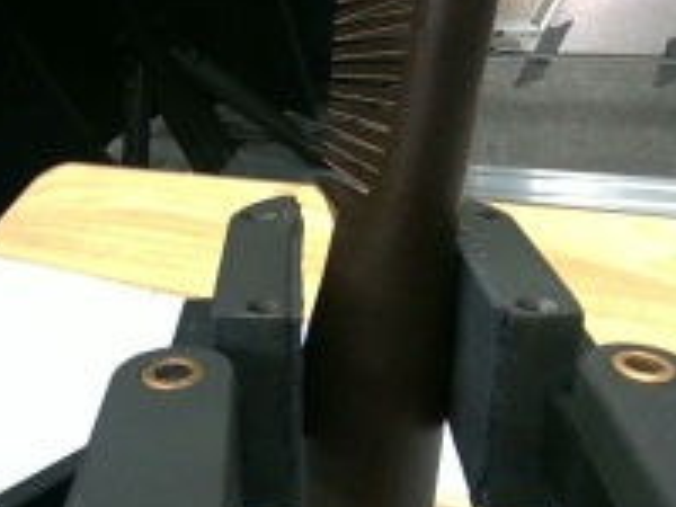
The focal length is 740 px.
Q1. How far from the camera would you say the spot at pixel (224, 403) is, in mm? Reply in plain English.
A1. Around 71mm.

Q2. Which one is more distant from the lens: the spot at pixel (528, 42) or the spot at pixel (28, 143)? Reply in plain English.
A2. The spot at pixel (528, 42) is further away.

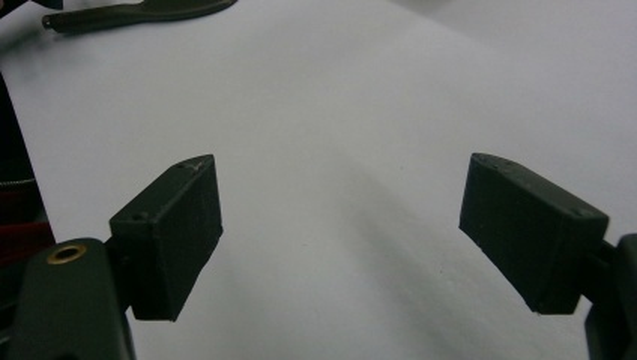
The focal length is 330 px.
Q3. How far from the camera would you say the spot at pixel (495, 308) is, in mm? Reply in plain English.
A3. Around 133mm.

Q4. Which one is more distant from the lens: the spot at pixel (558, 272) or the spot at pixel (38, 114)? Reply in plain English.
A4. The spot at pixel (38, 114) is further away.

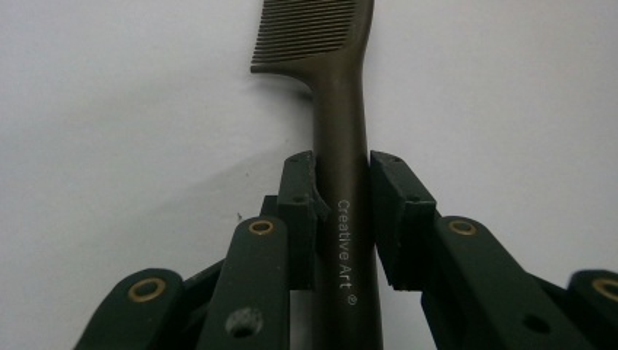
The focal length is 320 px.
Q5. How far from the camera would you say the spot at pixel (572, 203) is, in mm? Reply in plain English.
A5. Around 147mm.

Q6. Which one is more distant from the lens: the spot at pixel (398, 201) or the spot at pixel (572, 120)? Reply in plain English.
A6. The spot at pixel (572, 120) is further away.

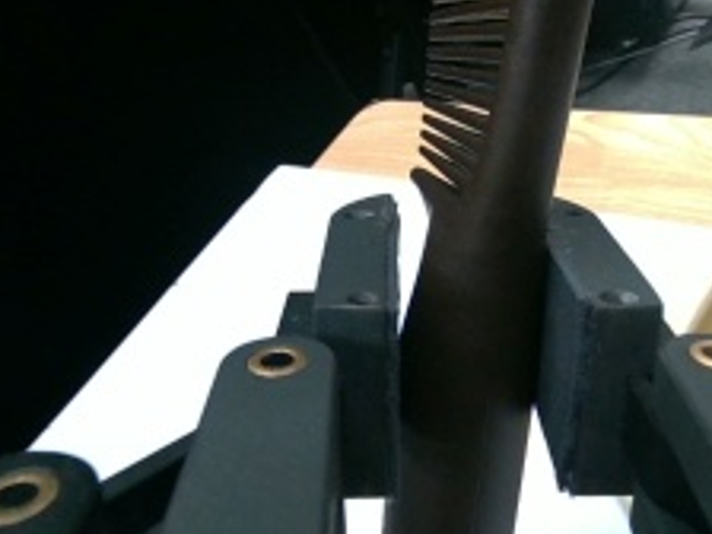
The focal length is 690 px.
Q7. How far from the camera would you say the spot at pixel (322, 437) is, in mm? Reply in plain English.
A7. Around 66mm.

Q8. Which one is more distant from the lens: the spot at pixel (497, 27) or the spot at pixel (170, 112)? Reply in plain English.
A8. The spot at pixel (170, 112) is further away.

